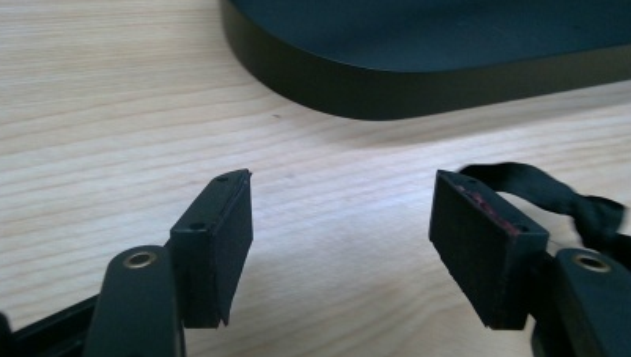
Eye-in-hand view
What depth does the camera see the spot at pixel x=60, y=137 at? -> About 13.5 centimetres.
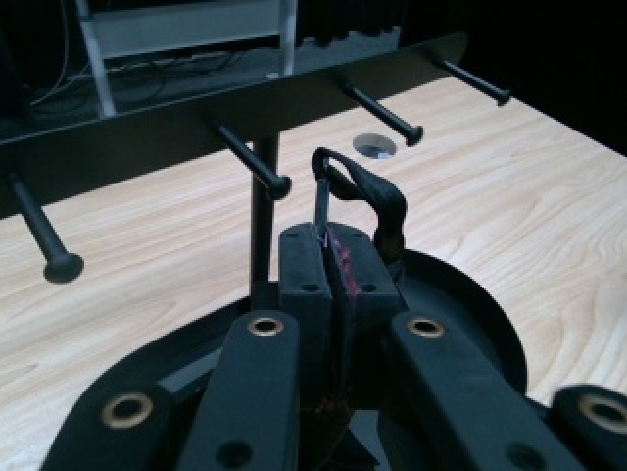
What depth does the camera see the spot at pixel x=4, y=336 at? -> About 27.6 centimetres.
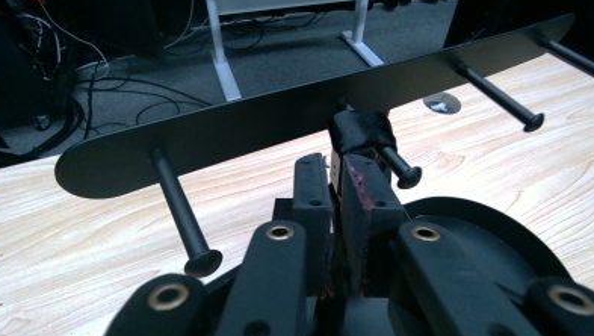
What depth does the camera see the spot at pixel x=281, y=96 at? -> About 10.6 centimetres.
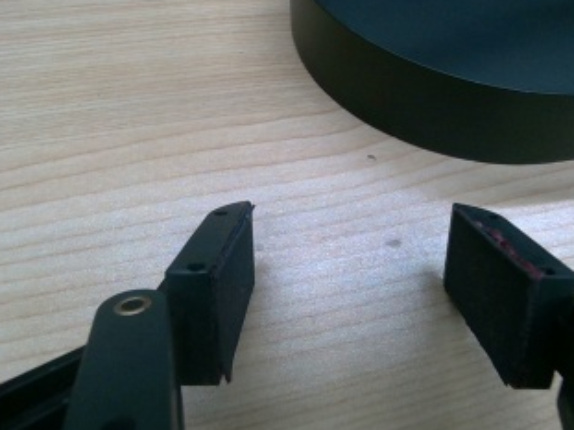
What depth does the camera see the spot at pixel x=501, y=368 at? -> About 7.3 centimetres.
